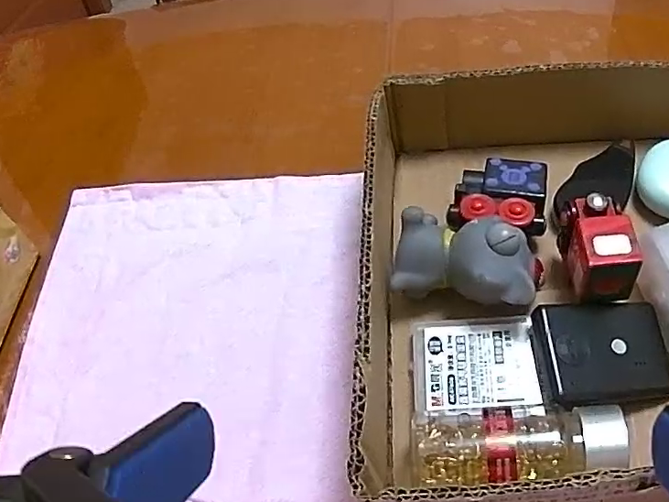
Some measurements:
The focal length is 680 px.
Determine whether the red block toy at pixel (601,246) must move left or right to become horizontally centred in the image.
Left
Is the red block toy at pixel (601,246) too wide for the jaws at an opening of 0.066 meters?
No
Which way sideways should the grey elephant toy at pixel (489,263) move so that it sits halfway across the photo horizontally?
Left
